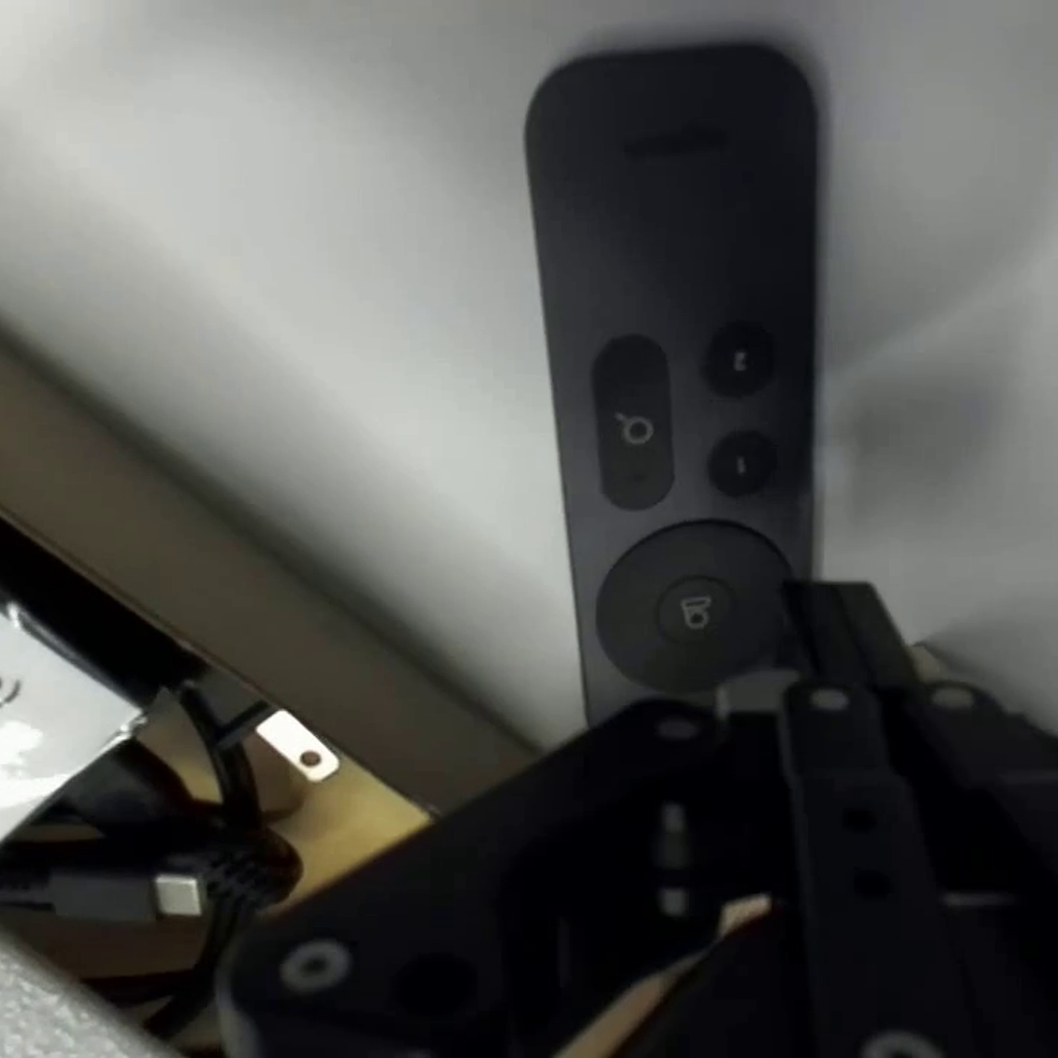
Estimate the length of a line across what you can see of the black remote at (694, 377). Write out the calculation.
Physical size ≈ 4.6 cm
Opposite edges: (553, 392), (815, 365)
Size in the image = sqrt((815 - 553)^2 + (392 - 365)^2) = 263 px
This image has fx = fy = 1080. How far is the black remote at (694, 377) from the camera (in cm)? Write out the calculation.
Depth = focal length * physical size / size in the image = 1080 * 4.6 / 263 = 18.9 cm
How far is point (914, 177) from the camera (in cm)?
18.0
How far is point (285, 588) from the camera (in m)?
0.189
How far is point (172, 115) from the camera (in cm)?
15.9
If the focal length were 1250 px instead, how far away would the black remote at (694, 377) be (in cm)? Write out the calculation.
Depth = focal length * physical size / size in the image = 1250 * 4.6 / 263 = 21.9 cm
